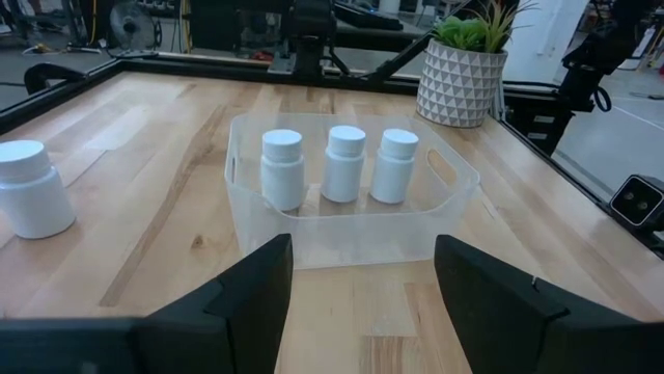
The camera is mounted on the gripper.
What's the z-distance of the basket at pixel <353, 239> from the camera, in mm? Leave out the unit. 255
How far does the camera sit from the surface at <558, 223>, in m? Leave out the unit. 0.360
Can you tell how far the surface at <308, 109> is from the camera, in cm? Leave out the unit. 56.8
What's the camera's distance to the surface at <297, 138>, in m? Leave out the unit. 0.303
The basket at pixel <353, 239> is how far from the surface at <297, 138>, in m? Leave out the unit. 0.108
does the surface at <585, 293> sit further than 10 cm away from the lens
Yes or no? yes
